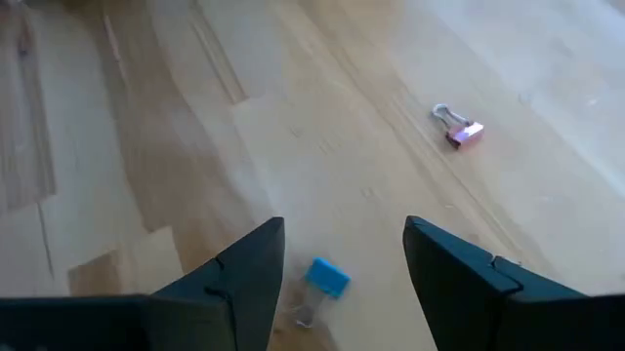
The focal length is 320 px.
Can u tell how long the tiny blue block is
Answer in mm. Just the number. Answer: 15
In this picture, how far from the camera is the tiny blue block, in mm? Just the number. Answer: 116
